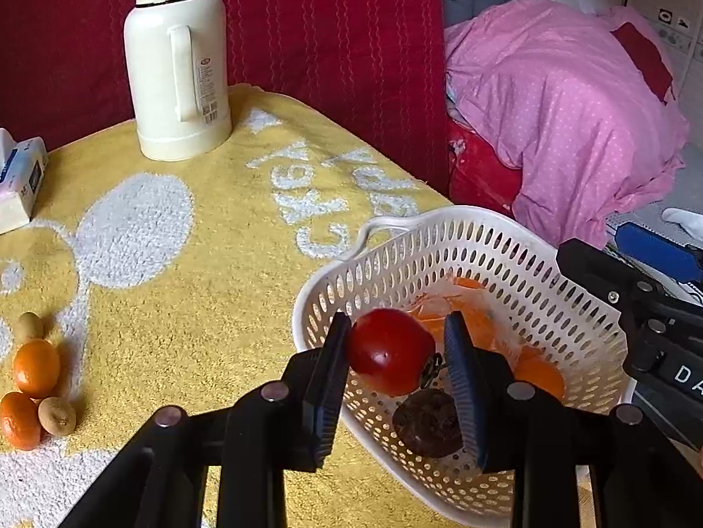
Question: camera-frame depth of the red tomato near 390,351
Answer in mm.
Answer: 103 mm.

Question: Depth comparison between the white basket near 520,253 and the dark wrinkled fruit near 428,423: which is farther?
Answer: The white basket.

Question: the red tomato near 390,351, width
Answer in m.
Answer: 0.030 m.

